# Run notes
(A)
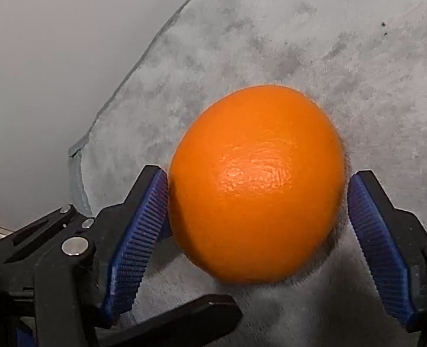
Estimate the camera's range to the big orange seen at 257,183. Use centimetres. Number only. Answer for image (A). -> 11.0
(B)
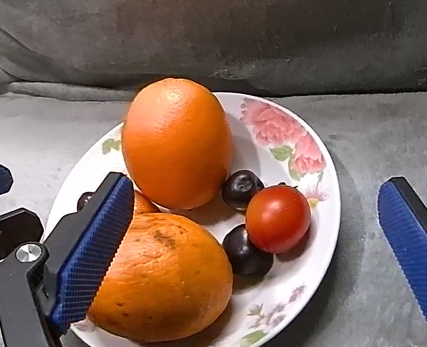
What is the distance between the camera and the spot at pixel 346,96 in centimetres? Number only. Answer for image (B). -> 24.5
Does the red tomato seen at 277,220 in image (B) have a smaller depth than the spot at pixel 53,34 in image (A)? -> Yes.
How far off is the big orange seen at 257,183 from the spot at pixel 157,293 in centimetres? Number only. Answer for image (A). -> 11.3
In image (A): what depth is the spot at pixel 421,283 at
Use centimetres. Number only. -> 6.7
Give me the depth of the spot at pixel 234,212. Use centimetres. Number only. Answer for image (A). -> 11.2
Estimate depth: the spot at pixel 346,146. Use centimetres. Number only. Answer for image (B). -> 22.2
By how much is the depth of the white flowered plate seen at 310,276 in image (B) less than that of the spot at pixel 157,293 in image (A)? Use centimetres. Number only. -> 3.8
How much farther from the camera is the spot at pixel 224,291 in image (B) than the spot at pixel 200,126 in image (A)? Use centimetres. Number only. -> 3.1
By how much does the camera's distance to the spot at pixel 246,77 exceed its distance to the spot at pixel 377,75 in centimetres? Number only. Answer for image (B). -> 4.0
